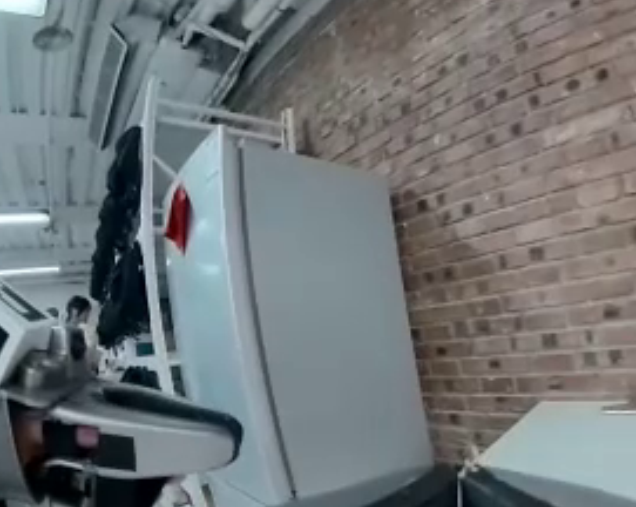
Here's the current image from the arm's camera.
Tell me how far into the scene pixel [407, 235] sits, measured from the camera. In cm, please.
Looks like 115.6 centimetres.
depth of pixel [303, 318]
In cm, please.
The depth is 84.8 centimetres.
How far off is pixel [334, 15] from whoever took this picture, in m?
About 1.559 metres.
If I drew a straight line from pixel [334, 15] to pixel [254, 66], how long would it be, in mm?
Best guess: 737 millimetres.
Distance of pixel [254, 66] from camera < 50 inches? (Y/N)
N
